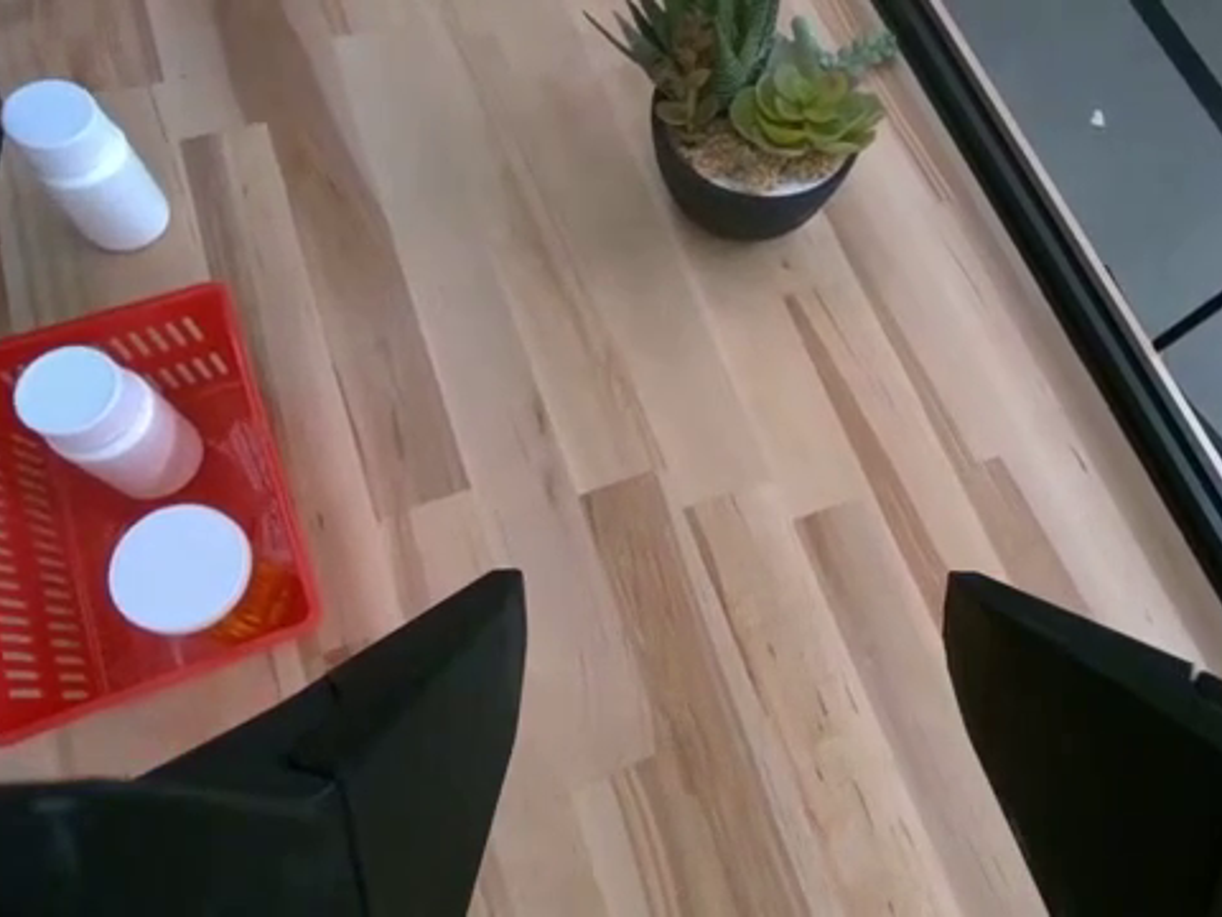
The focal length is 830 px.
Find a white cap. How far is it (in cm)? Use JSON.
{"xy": [182, 559], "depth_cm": 28.6}
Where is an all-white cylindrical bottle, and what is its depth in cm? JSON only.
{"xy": [98, 179], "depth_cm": 36.1}
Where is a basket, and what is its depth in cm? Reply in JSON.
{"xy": [62, 661], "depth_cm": 31.4}
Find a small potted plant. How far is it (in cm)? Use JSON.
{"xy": [765, 115], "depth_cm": 37.3}
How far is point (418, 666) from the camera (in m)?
0.077
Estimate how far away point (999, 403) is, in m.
0.420
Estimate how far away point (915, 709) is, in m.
0.364
